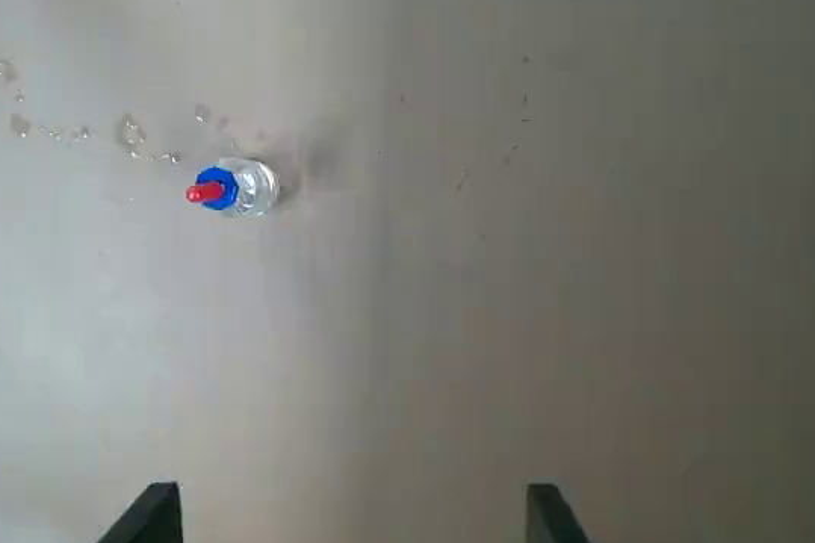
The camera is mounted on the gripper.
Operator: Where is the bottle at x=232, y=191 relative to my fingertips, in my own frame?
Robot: 5.0 in to the left, then 3.7 in up, then 13.7 in forward.
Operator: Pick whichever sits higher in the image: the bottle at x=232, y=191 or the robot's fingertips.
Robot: The bottle at x=232, y=191.
